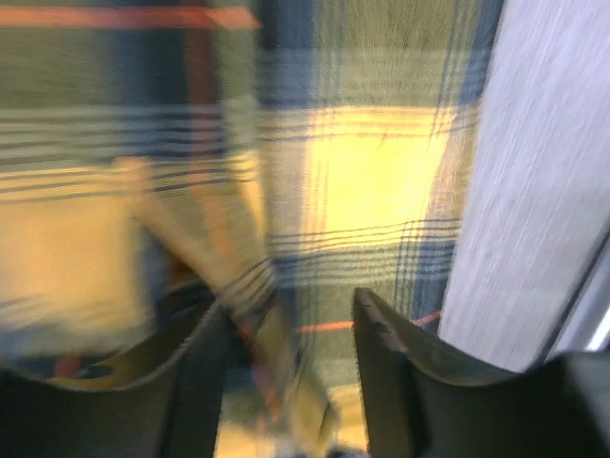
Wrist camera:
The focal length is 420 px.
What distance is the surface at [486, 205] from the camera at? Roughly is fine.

19 cm

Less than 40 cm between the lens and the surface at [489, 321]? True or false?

true

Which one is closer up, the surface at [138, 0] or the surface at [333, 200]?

the surface at [138, 0]

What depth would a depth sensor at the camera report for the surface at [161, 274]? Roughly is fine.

15 cm

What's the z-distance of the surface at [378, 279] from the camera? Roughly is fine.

18 cm

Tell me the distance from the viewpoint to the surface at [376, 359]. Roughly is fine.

11 cm

